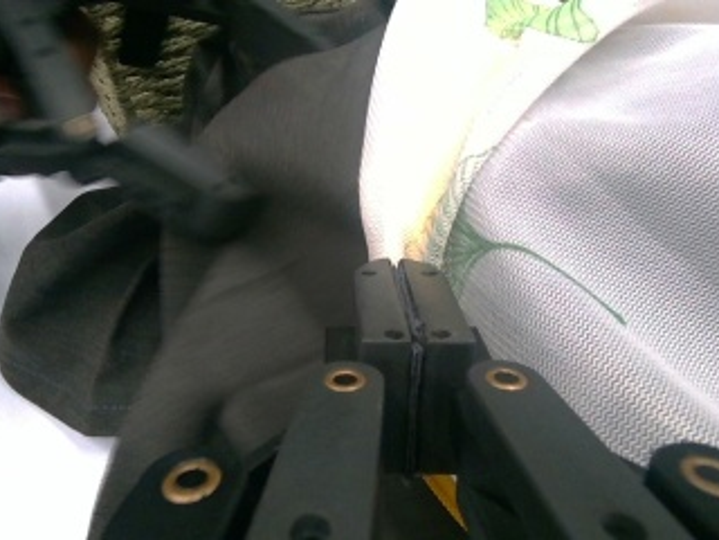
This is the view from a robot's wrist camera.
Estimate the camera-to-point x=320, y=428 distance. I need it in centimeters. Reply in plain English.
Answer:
It's 6.1cm away.
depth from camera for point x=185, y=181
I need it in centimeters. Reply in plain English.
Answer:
Somewhere near 16.4cm.
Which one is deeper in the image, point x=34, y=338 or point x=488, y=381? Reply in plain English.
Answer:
Point x=34, y=338 is the farther one.
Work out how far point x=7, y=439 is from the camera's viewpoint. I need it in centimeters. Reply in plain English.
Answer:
Estimated at 19.3cm.
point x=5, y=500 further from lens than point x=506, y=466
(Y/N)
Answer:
Y.
